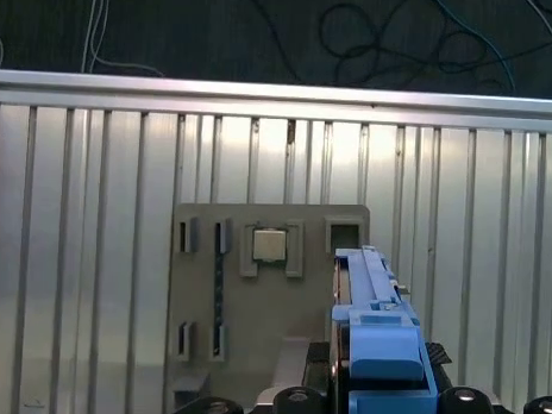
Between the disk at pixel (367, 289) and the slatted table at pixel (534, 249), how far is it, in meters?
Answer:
roughly 0.400 meters
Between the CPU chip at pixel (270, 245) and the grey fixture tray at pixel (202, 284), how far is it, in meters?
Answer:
roughly 0.085 meters
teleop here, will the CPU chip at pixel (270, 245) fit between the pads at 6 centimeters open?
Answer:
Yes
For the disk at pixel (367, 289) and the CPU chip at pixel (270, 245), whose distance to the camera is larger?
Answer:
The CPU chip is further away.
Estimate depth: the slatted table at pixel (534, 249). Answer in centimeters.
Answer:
52.3 centimeters or so.
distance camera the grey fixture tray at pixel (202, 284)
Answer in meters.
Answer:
Roughly 0.497 meters.
